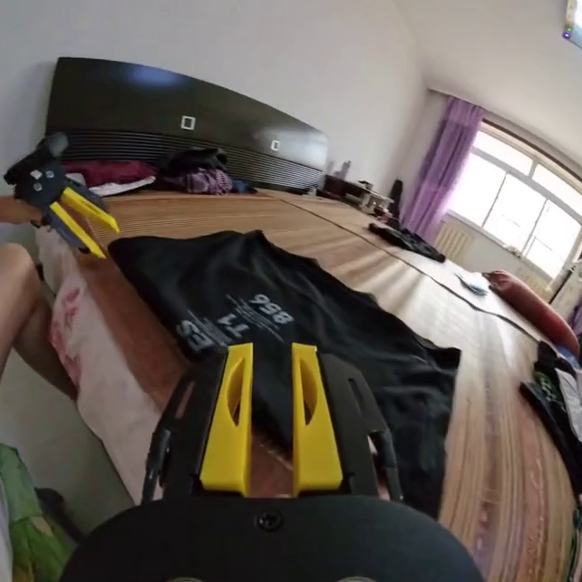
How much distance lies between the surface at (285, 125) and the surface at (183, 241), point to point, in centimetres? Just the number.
262.6

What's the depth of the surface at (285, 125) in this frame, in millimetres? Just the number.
2752

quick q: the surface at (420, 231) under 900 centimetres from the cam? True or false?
true

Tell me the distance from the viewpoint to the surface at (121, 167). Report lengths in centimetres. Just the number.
121.0

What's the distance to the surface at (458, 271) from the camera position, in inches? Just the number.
88.3

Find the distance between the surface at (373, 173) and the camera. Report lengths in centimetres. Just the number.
515.0

